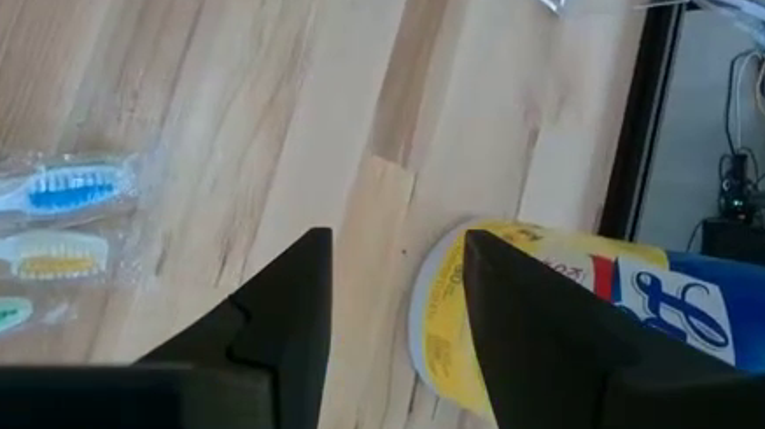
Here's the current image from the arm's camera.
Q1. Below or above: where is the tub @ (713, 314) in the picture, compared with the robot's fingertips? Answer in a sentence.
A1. In the picture, the tub @ (713, 314) is below the robot's fingertips.

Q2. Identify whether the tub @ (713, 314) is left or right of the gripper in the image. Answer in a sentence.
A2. Relative to the gripper, the tub @ (713, 314) is on the right.

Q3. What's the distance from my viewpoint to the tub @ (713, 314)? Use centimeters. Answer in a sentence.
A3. The tub @ (713, 314) sits 20.0 centimetres from the camera.

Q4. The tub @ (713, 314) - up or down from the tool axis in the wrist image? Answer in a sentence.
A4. In image space, the end effector points at the tub @ (713, 314) after moving down.

